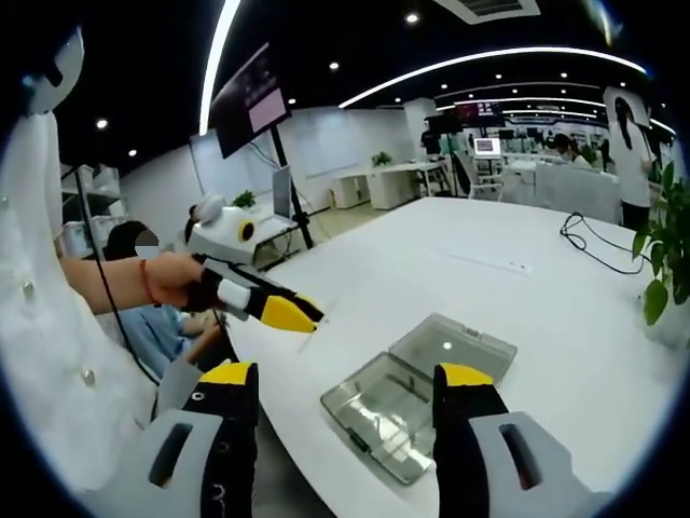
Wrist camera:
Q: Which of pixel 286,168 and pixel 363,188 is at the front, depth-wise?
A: pixel 286,168
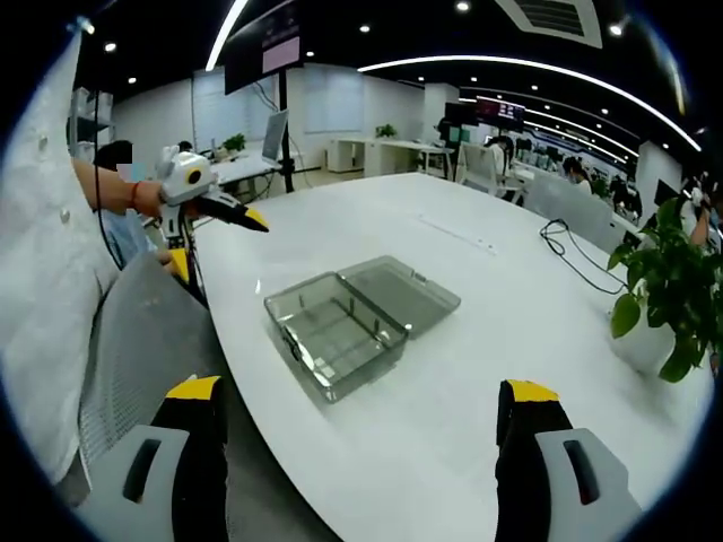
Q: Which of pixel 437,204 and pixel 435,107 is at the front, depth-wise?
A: pixel 437,204
